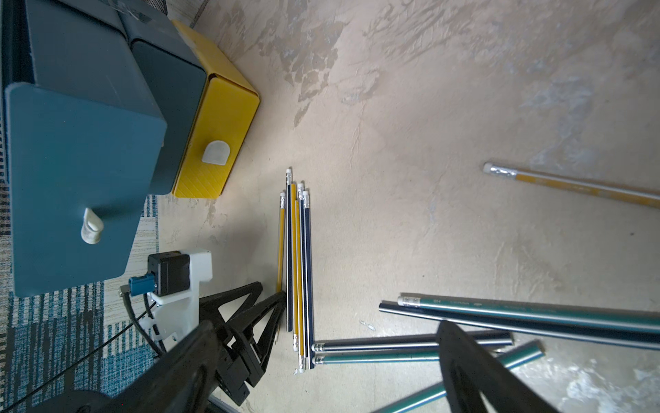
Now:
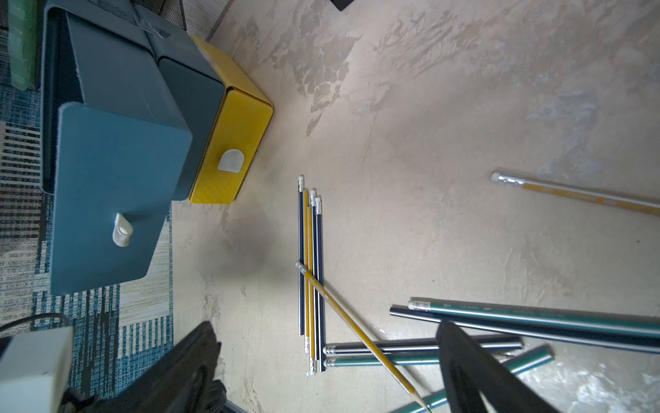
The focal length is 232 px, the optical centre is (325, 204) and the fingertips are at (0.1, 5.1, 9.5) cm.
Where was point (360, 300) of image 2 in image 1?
[349, 296]
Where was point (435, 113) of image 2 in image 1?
[426, 101]
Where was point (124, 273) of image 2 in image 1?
[96, 272]
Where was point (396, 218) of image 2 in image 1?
[386, 212]
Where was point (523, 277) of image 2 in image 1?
[514, 272]
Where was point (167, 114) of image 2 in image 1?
[138, 100]
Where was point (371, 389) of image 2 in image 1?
[360, 386]
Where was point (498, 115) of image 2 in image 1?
[491, 104]
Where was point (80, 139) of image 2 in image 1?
[34, 125]
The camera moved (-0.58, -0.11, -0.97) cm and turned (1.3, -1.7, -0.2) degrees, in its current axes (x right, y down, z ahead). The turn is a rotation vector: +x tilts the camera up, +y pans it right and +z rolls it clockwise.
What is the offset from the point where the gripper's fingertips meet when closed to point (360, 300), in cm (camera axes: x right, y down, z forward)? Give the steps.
Match in image 1: (349, 296)
Lens distortion: small
With the camera's turn undone = (349, 296) rotated by (-1.3, 1.7, 0.2) degrees = (356, 303)
Disparity in x = 356 - 360 = -4 px, too small to triangulate
Depth by eye ≈ 24.5 cm
Right of the camera ≈ 3.7 cm
Down from the camera ≈ 9.5 cm
From the fingertips = (right, down, depth) - fingertips = (3.7, 9.5, 24.5) - (0.1, 5.1, 9.5) = (3.6, 4.4, 15.0) cm
Is that point where the fingertips would close? no
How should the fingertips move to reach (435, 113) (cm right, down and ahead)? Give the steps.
Match in image 1: (426, 101)
Lens distortion: small
With the camera's turn undone = (426, 101) rotated by (-1.3, 1.7, 0.2) degrees = (434, 106)
Disparity in y = 106 - 113 = -7 px, too small to triangulate
Depth by eye ≈ 20.4 cm
Right of the camera ≈ 9.7 cm
Down from the camera ≈ -7.5 cm
From the fingertips = (right, down, depth) - fingertips = (9.7, -7.5, 20.4) - (0.1, 5.1, 9.5) = (9.6, -12.6, 10.9) cm
Is that point where the fingertips would close? no
